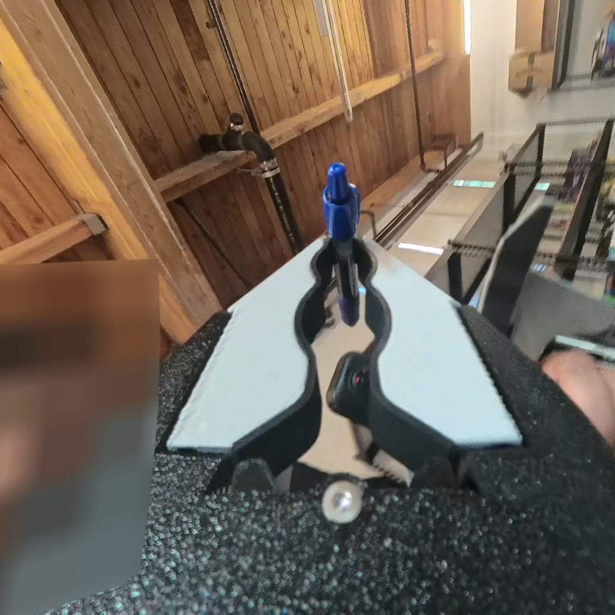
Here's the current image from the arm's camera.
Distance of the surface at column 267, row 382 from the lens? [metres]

Roughly 0.078 m.

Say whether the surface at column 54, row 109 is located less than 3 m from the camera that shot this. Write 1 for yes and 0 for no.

1

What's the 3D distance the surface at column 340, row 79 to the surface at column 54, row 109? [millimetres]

Roughly 1498 mm.

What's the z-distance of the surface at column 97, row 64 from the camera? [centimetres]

Roughly 206.6 cm.

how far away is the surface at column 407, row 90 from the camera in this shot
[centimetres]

Roughly 430.2 cm.

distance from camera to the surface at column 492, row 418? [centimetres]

Roughly 6.7 cm.

